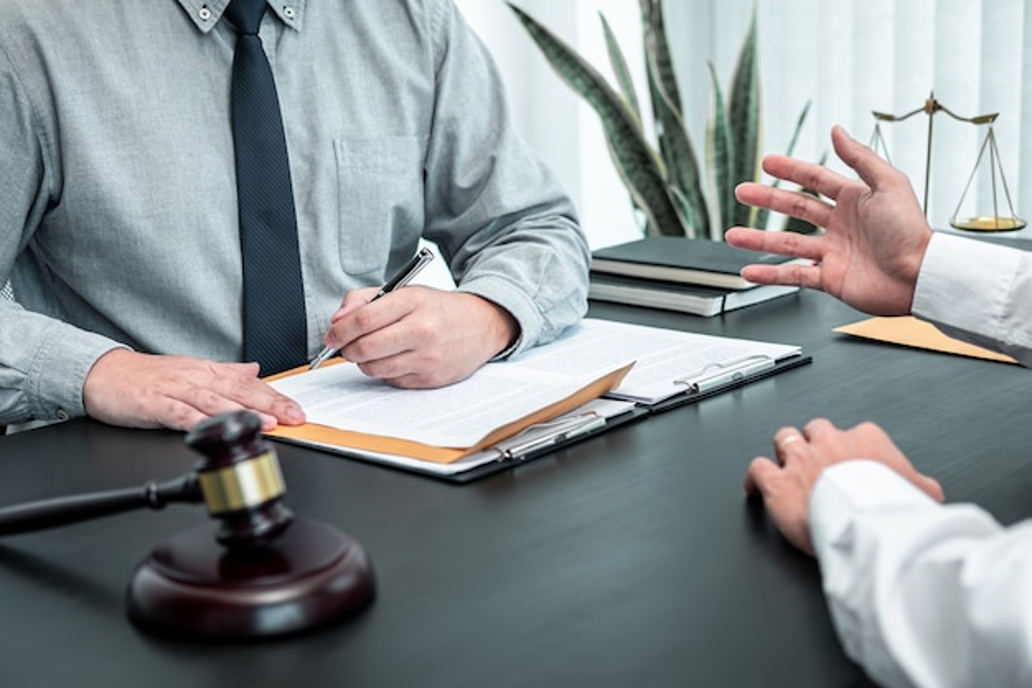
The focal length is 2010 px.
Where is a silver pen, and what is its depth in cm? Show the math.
Location: (384, 291)
Opposite edges: (309, 368), (429, 249)
Size in pixels = sqrt((429 - 309)**2 + (368 - 249)**2) = 169 px
Real size ~ 12.2 cm
Distance = focal length * real size / size in pixels = 2010 * 12.2 / 169 = 145.1 cm
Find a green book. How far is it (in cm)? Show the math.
Location: (681, 261)
Opposite edges: (592, 258), (793, 259)
Size in pixels = sqrt((793 - 592)**2 + (259 - 258)**2) = 201 px
Real size ~ 17.0 cm
Distance = focal length * real size / size in pixels = 2010 * 17.0 / 201 = 170.0 cm
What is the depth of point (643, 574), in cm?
109.4
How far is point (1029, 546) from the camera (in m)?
0.983
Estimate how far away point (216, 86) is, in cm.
158.5
